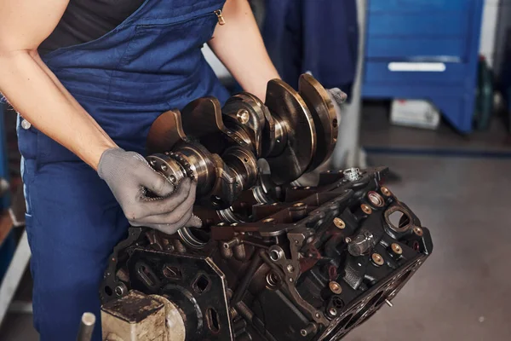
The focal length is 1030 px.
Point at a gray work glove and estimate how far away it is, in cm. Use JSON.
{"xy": [134, 193], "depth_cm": 143.9}
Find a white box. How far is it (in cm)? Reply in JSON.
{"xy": [415, 113], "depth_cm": 449.2}
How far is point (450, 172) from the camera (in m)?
3.786
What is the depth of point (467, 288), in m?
2.740
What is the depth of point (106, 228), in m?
1.724
